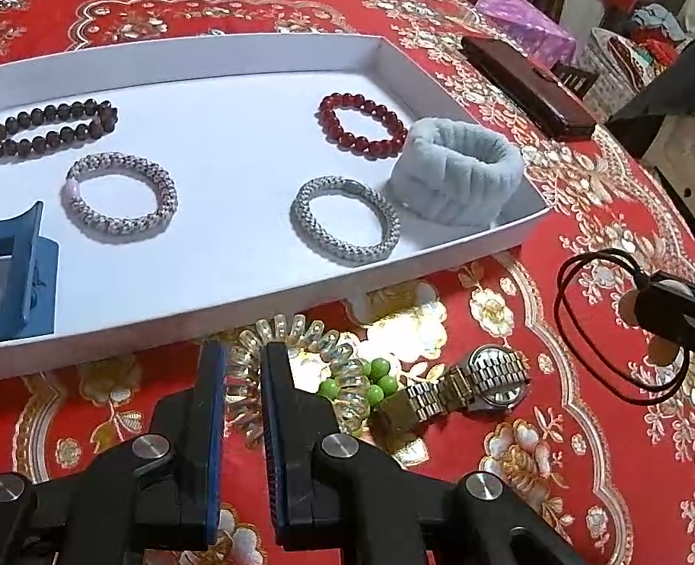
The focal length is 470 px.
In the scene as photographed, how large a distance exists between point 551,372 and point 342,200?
0.16 m

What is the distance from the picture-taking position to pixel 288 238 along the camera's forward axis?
0.24 meters

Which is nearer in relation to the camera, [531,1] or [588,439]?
[588,439]

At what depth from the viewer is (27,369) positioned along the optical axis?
0.15 meters

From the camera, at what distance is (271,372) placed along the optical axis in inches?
4.21

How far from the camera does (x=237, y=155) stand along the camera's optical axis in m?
0.27

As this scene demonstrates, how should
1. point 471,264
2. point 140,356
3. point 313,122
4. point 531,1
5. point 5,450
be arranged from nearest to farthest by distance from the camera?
1. point 5,450
2. point 140,356
3. point 471,264
4. point 313,122
5. point 531,1

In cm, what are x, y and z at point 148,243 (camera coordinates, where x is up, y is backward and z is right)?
(1.9, -21.2, -9.6)

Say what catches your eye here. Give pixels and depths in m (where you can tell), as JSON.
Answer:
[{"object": "red bead bracelet", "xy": [361, 123]}, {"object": "grey wristband", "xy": [459, 171], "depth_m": 0.252}, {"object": "dark bead bracelet", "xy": [52, 127]}, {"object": "white tray", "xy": [122, 342], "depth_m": 0.167}, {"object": "clear coil hair tie", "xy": [299, 339]}, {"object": "metal watch", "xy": [463, 392], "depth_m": 0.205}]

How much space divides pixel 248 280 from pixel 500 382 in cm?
13.1

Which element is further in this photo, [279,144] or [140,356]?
[279,144]

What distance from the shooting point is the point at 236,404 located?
0.18m

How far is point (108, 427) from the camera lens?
161 millimetres

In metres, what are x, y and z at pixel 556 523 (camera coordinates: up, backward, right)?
(-0.117, -0.193, 0.109)

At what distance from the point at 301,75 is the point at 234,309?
0.24m

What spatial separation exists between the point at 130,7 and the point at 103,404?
388mm

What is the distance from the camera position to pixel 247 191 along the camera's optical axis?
0.822 feet

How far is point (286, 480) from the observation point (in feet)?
0.25
